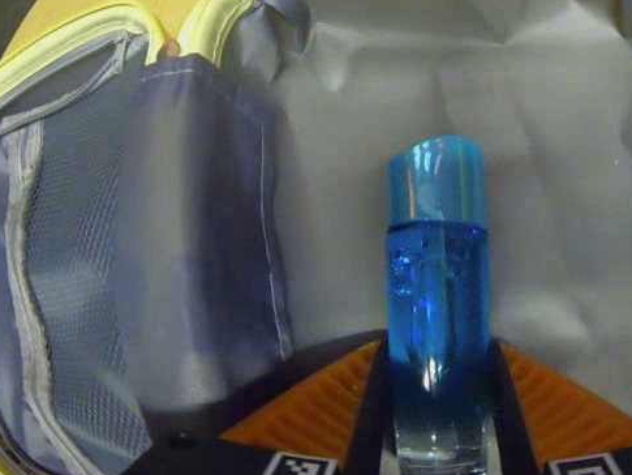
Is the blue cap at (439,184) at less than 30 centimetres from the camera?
Yes.
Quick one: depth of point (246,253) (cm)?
It's about 14.6 centimetres away.
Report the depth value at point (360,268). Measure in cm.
About 16.6 centimetres from the camera.
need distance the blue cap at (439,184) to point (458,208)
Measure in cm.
It comes to 1.1 centimetres.
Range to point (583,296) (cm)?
That's 13.9 centimetres.
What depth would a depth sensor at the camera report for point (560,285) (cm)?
Point (560,285) sits about 14.4 centimetres away.
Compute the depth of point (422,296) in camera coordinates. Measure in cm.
It's about 13.0 centimetres away.
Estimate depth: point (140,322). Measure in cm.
12.0 centimetres or so.
